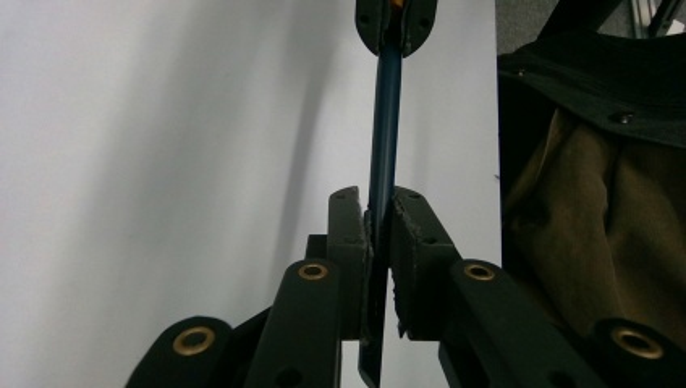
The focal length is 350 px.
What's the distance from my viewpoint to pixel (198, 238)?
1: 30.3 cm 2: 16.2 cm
2
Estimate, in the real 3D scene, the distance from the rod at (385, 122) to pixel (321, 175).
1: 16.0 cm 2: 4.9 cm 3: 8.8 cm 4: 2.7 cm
3
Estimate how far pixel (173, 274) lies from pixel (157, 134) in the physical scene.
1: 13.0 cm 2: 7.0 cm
2
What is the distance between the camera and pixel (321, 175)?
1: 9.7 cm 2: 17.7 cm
2
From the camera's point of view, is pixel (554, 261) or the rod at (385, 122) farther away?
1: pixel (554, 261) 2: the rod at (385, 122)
1
